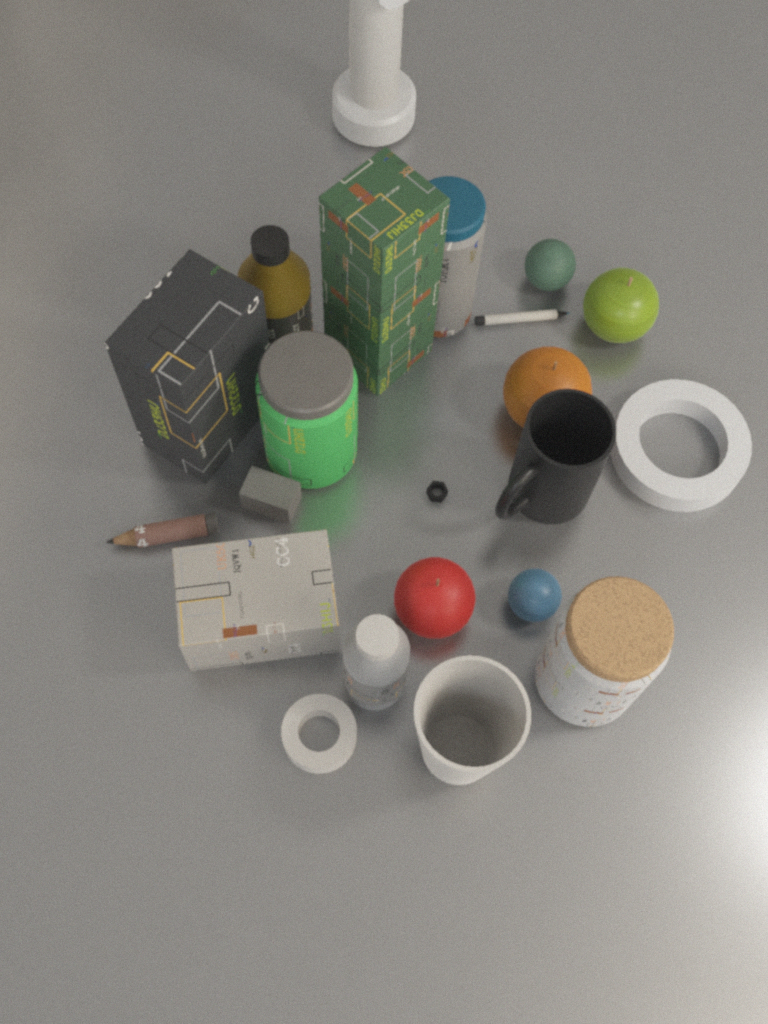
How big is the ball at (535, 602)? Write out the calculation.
Physical size ~ 4.2 cm
Edge pixels: (535, 568), (535, 621)
Size in pixels = 621 - 568 = 53 px
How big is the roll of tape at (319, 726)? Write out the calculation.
Physical size ~ 5.9 cm
Edge pixels: (319, 694), (319, 772)
Size in pixels = 772 - 694 = 78 px
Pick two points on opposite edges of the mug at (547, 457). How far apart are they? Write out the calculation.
Physical size ~ 6.6 cm
Edge pixels: (518, 447), (599, 475)
Size in pixels = sqrt((599 - 518)**2 + (475 - 447)**2) = 86 px
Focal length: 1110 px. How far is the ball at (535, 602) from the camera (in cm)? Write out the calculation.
Distance from the camera = focal length * physical size / size in pixels = 1110 * 4.2 / 53 = 88.0 cm
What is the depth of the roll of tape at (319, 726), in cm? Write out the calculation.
Distance from the camera = focal length * physical size / size in pixels = 1110 * 5.9 / 78 = 84.0 cm
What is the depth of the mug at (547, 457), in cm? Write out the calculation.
Distance from the camera = focal length * physical size / size in pixels = 1110 * 6.6 / 86 = 85.2 cm
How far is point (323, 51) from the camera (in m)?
1.148
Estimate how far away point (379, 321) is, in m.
0.876
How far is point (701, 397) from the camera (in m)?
0.963
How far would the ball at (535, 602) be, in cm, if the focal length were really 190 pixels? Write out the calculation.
Distance from the camera = focal length * physical size / size in pixels = 190 * 4.2 / 53 = 15.1 cm
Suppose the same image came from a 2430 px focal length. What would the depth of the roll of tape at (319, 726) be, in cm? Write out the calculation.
Distance from the camera = focal length * physical size / size in pixels = 2430 * 5.9 / 78 = 183.8 cm
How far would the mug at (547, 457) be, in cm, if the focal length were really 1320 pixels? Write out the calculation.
Distance from the camera = focal length * physical size / size in pixels = 1320 * 6.6 / 86 = 101.3 cm
